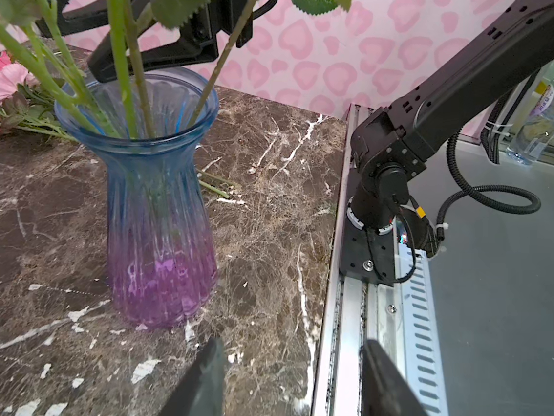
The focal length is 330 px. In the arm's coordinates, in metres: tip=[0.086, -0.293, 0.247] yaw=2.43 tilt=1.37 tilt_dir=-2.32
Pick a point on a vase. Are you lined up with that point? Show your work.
Vase: at (160, 247)
Where the gripper would land if lowered vertically: below the image
Offset right in the image ≈ -0.087 m
Offset up in the image ≈ 0.131 m
Image right, in the arm's axes = (cos(yaw), sin(yaw)) = (cos(2.43), sin(2.43)) = (-0.757, 0.653)
Image up, in the arm's axes = (-sin(yaw), cos(yaw)) = (-0.653, -0.757)
Move = offset right × image right + offset up × image up = -0.087 × (-0.757, 0.653) + 0.131 × (-0.653, -0.757) = (-0.020, -0.156) m
Goal = tip + move = (0.086, -0.293) + (-0.020, -0.156) = (0.066, -0.449) m
Distance to move = √((-0.020)² + (-0.156)²) = 0.157 m
Lined up (within 0.02 m)? 0.157 ≥ 0.02, so no
